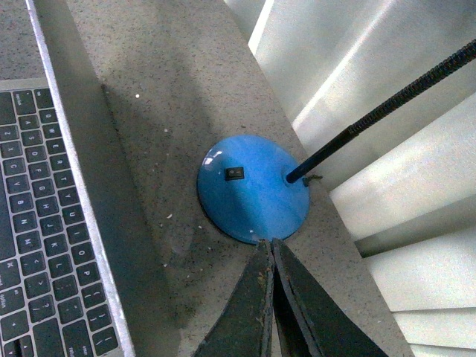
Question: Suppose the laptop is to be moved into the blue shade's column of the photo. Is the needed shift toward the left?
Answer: no

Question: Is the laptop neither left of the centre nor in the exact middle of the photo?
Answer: no

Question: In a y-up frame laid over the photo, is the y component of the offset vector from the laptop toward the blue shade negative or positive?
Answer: positive

